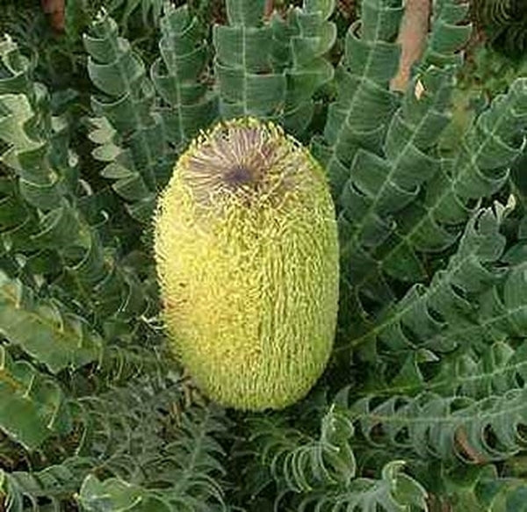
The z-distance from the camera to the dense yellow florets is 35.4 inches.
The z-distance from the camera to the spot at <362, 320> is 41.5 inches.
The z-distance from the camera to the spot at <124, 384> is 40.9 inches.
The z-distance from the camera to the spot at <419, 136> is 39.9 inches.
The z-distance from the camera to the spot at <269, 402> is 39.3 inches.
